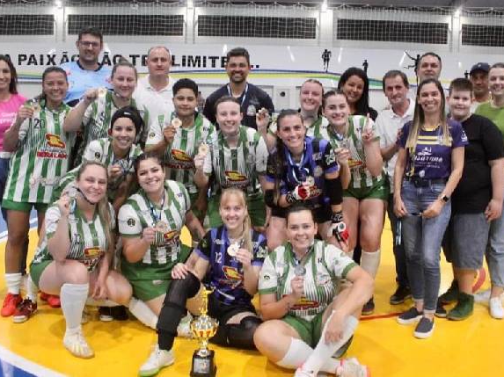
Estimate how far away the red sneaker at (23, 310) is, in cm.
429.3
